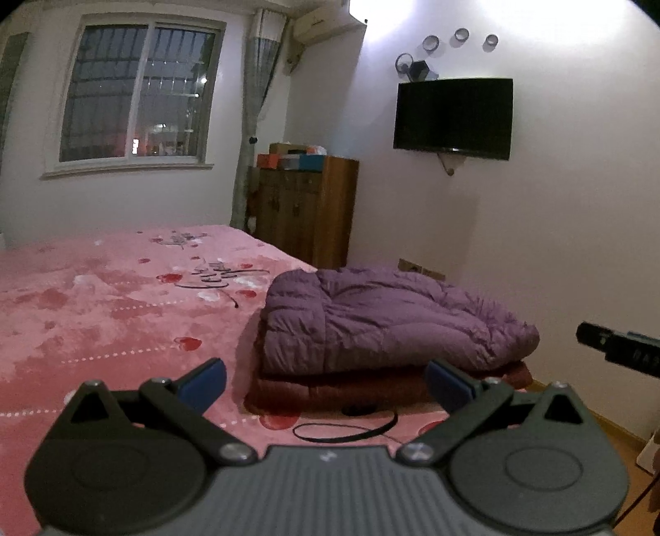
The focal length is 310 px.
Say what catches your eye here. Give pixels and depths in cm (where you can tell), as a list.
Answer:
- pink bed (102, 314): 56.0 cm
- folded puffy purple coat (383, 318)

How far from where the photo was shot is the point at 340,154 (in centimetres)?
208.0

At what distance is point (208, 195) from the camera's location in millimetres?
2431

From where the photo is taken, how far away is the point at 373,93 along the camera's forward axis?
177.5cm

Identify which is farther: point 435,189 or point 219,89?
point 219,89

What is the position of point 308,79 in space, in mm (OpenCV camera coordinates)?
(-179, -1643, 2305)

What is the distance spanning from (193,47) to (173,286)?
8.300ft

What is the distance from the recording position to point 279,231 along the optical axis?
2.25 m

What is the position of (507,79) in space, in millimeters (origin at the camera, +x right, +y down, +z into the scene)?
(789, -867, 1024)

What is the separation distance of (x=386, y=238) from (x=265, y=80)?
70.55 inches

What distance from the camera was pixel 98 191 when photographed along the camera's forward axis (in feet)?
6.02

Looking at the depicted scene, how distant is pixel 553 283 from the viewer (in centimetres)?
106.5

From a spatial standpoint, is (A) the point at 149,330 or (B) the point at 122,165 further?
(B) the point at 122,165

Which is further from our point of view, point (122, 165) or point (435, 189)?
point (122, 165)

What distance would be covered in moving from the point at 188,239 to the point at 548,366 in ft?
5.68

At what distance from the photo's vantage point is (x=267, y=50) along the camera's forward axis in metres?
2.20

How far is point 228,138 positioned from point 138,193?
0.89 metres

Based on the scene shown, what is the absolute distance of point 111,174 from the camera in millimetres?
1871
